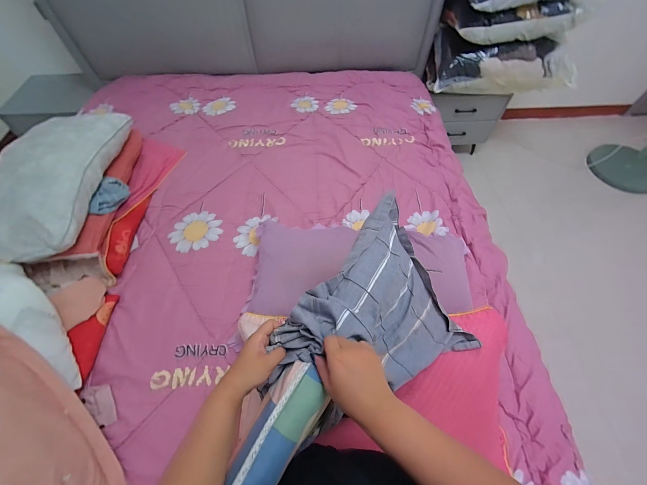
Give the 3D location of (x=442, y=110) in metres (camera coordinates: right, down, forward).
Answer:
(0.680, -0.751, 1.588)

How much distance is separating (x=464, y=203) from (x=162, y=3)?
5.331ft

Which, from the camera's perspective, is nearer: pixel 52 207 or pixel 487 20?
pixel 52 207

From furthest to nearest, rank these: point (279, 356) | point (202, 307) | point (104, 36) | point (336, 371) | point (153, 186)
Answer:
point (104, 36)
point (153, 186)
point (202, 307)
point (279, 356)
point (336, 371)

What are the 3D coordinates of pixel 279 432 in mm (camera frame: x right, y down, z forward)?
(-57, 247, 362)

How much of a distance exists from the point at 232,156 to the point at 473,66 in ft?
3.964

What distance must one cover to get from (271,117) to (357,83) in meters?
0.510

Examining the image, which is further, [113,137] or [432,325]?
[113,137]

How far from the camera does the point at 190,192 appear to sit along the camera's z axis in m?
1.097

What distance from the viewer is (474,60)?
130.9cm

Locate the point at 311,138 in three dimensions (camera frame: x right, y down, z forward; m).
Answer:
(-0.051, -0.465, 1.245)

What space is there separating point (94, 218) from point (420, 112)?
4.467 feet

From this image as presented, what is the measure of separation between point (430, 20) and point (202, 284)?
5.218 feet

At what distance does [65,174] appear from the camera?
0.795 metres

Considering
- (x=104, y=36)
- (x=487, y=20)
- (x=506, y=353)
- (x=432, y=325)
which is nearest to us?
(x=432, y=325)

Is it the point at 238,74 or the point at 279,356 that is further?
the point at 238,74

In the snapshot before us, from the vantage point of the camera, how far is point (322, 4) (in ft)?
4.457

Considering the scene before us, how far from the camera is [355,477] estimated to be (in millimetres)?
344

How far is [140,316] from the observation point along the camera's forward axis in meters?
0.834

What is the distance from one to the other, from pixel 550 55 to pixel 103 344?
6.976 feet

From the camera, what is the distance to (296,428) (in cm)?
37.1

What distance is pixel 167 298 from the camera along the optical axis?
86.7cm

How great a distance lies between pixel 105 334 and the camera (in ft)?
2.607
